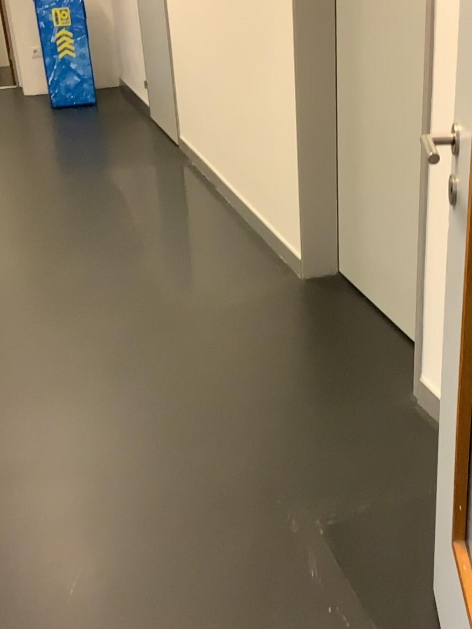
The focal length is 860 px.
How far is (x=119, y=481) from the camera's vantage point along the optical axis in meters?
2.32

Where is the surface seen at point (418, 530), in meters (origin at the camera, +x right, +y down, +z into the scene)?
(0.44, 0.52, 2.05)

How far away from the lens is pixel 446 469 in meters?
1.60

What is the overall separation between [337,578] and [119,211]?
285 centimetres

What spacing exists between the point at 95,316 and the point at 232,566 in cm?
150

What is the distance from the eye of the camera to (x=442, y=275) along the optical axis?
1.53m

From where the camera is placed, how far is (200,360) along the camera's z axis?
290 cm

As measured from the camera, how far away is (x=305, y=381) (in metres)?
2.73

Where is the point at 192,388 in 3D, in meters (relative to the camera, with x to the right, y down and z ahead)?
(-0.14, 0.24, 2.74)

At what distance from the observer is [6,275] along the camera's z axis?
3677 mm

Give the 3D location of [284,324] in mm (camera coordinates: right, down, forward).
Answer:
(179, 36, 3120)

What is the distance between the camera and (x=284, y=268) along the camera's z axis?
3.64 meters

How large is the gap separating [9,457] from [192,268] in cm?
144

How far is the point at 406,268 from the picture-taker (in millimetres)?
2902

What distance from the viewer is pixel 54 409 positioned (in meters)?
2.67
